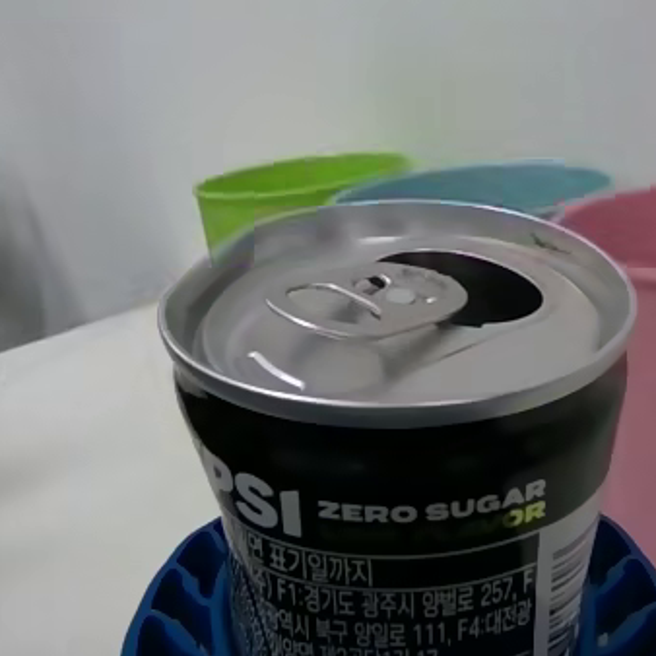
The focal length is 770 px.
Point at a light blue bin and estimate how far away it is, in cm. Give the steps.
Pixel: (536, 187)
Edge pixels: (354, 188), (612, 188)
Apparent size = 612 - 354 = 258 px
Physical size ~ 15.7 cm
Depth = focal length * physical size / apparent size = 770 * 15.7 / 258 = 46.9 cm
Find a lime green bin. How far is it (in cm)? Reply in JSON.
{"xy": [226, 204], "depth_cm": 51.8}
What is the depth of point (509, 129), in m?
0.53
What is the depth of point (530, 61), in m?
0.50
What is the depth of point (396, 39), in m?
0.59
